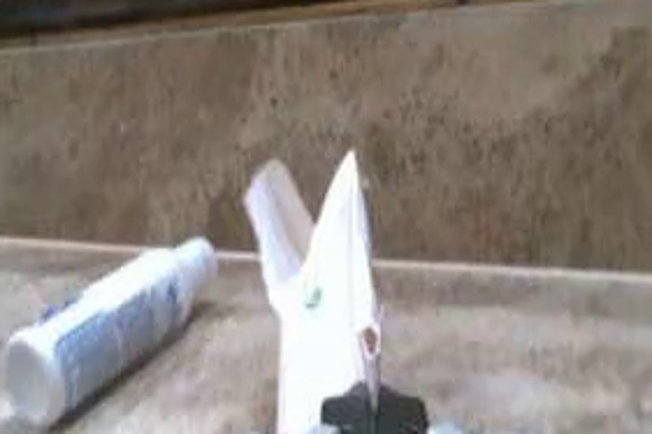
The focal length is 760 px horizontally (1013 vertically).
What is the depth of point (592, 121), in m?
0.432
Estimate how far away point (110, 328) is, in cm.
38.9
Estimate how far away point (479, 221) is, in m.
0.469
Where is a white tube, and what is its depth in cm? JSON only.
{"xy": [70, 353], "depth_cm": 36.7}
